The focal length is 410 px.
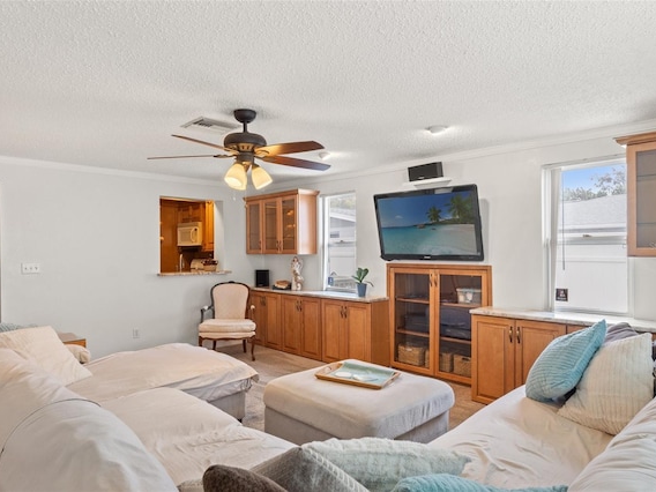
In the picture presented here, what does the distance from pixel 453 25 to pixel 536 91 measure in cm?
108

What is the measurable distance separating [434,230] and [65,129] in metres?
3.48

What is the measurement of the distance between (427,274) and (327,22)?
3203 mm

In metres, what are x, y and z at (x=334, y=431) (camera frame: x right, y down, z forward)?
(0.03, 1.05, 2.34)

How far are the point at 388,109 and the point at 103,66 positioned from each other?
1755 mm

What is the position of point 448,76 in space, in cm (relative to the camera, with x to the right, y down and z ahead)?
(68, -95, 233)

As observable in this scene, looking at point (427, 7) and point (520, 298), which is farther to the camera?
point (520, 298)

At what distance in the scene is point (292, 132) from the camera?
3421mm

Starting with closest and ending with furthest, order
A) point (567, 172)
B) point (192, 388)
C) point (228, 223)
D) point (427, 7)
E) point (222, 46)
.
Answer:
point (427, 7) < point (222, 46) < point (192, 388) < point (567, 172) < point (228, 223)

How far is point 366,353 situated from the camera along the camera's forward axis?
4.59m

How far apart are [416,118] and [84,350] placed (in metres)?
3.16

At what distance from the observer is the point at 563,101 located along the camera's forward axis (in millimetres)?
2756

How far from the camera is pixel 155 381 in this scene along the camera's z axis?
2.71 m

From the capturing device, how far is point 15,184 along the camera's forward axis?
14.0 ft

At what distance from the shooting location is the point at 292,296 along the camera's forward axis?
17.9ft

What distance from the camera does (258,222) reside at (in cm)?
613

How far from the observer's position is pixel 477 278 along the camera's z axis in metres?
4.23

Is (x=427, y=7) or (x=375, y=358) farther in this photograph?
(x=375, y=358)

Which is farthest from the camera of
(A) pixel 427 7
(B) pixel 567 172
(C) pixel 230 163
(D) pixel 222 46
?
(C) pixel 230 163

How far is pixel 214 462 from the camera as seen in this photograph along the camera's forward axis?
166cm

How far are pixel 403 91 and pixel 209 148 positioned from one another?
82.1 inches

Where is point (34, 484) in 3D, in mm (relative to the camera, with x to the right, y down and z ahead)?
(-676, 549, 940)

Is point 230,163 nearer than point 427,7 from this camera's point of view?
No
